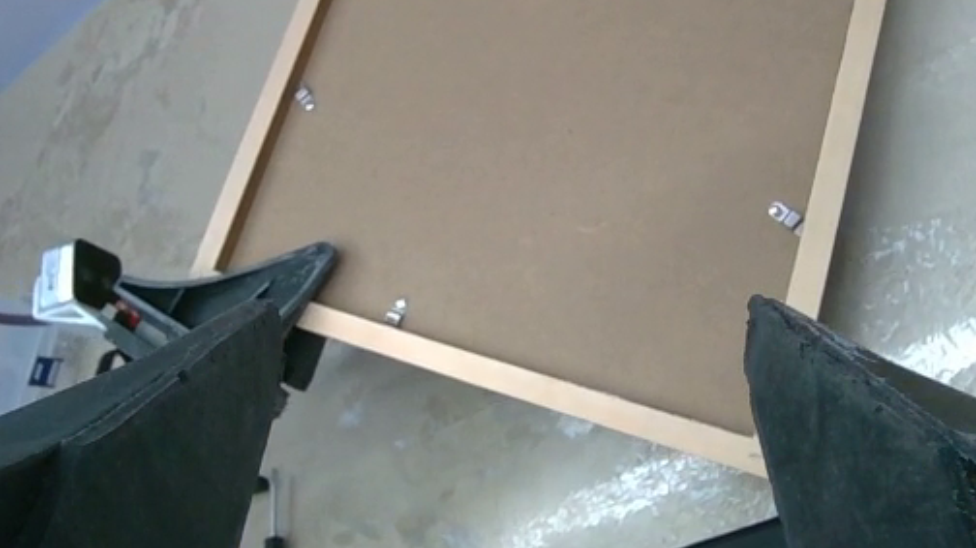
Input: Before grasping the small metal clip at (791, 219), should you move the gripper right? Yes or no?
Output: yes
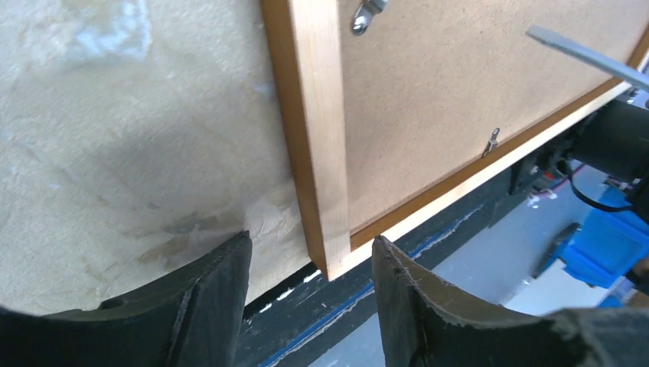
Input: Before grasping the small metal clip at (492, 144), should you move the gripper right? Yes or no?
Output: yes
